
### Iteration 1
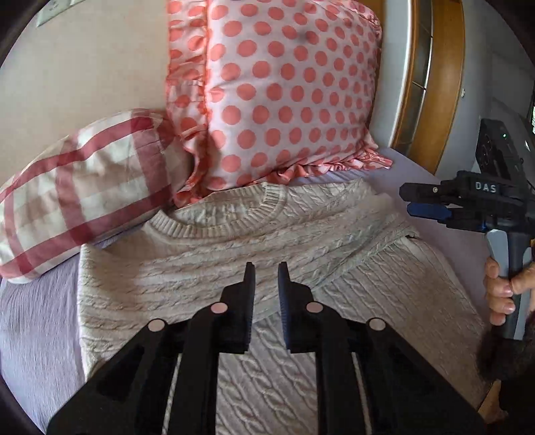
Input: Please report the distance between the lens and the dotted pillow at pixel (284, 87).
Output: ~0.26 m

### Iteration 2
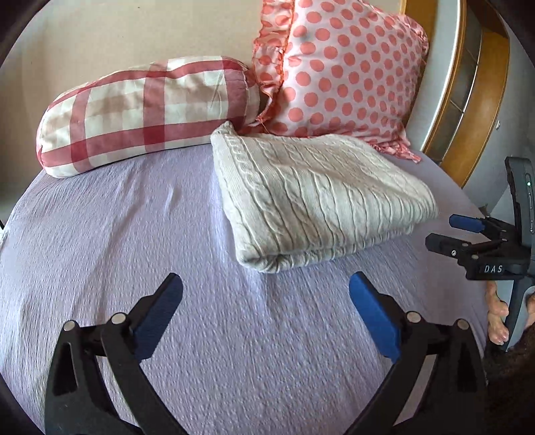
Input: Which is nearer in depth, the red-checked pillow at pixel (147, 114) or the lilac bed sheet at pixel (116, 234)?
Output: The lilac bed sheet
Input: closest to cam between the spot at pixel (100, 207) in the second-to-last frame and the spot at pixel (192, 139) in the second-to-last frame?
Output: The spot at pixel (100, 207) in the second-to-last frame
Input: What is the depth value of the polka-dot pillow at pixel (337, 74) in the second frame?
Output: ~0.30 m
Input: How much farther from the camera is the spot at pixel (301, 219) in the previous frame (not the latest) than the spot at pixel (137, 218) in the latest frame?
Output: 0.10 m
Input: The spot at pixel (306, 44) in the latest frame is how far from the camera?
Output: ~0.26 m
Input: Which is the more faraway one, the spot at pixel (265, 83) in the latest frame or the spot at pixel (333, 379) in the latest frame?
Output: The spot at pixel (265, 83) in the latest frame
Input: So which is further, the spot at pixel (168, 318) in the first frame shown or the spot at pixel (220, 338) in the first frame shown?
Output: The spot at pixel (168, 318) in the first frame shown
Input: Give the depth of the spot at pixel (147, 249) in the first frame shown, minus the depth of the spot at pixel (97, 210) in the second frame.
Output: 0.04 m
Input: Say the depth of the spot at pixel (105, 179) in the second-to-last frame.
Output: ~0.19 m
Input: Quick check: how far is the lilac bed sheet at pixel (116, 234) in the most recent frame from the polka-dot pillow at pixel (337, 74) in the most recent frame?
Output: ~0.43 m
